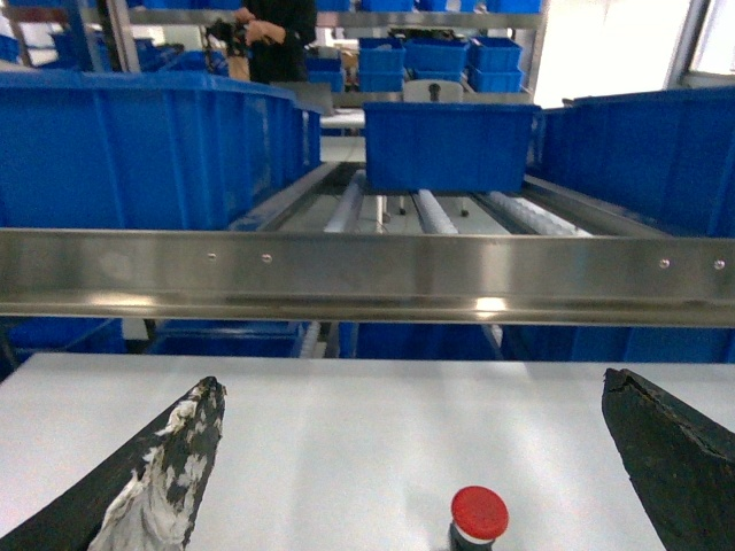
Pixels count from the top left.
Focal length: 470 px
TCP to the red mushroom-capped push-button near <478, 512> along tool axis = 4.5 inches.
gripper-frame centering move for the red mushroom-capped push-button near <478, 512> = Right 2.4 inches; down 8.6 inches.
